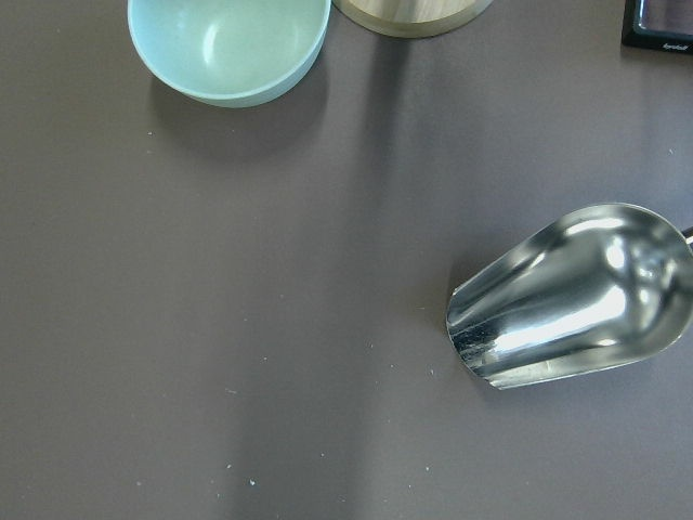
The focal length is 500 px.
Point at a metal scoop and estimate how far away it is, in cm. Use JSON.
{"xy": [574, 294], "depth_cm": 32.8}
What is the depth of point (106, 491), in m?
0.349
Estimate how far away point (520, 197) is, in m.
0.356
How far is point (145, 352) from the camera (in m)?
0.360
